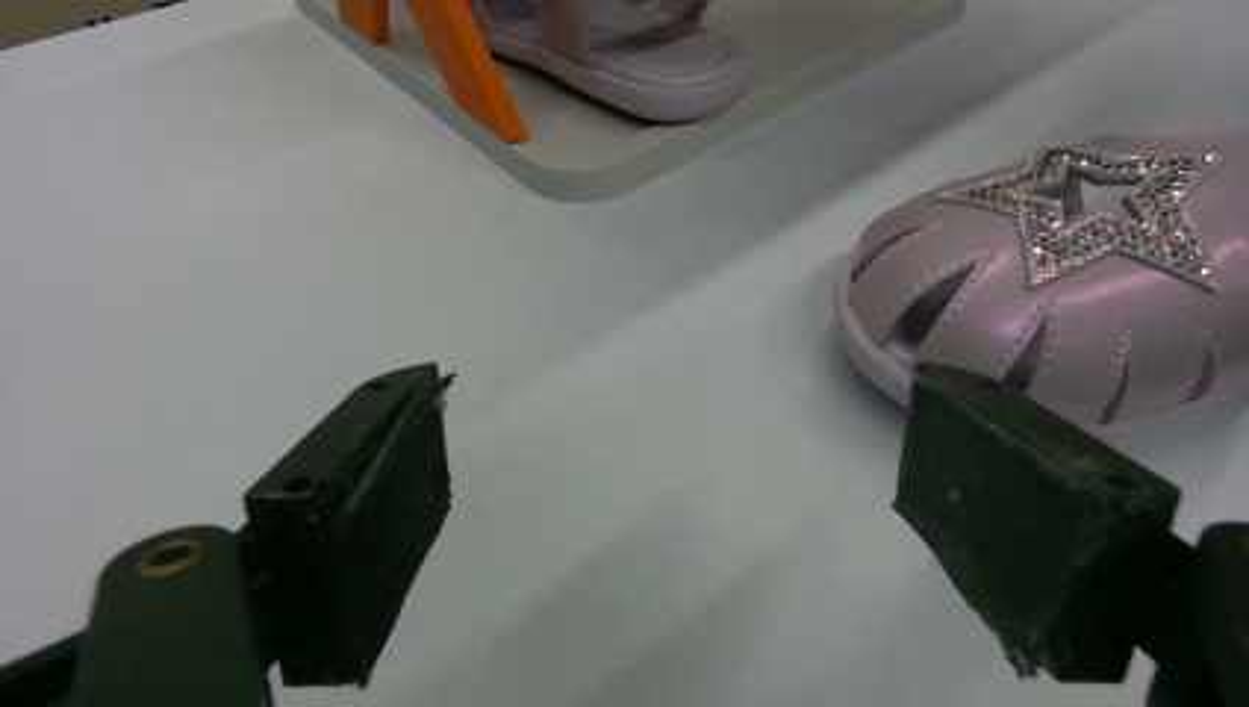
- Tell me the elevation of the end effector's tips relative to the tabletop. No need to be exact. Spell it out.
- Four centimetres
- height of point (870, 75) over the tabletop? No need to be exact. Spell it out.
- Zero centimetres
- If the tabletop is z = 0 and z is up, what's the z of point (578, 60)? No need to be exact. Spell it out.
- Three centimetres
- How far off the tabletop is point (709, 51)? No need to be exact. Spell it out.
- Three centimetres
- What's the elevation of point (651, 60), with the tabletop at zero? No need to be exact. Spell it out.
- Three centimetres
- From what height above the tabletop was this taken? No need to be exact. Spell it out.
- Thirteen centimetres
